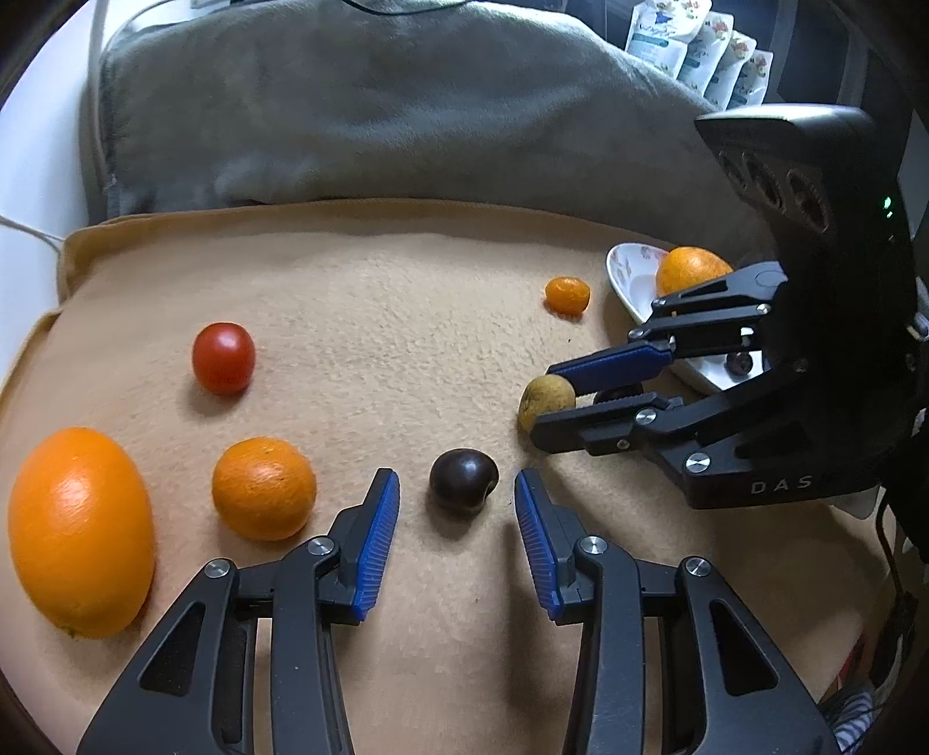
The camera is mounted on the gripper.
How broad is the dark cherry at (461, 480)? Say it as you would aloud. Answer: two centimetres
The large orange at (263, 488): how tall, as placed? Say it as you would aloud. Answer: three centimetres
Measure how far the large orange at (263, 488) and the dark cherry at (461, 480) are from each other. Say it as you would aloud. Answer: six centimetres
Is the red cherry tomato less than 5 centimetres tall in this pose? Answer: yes
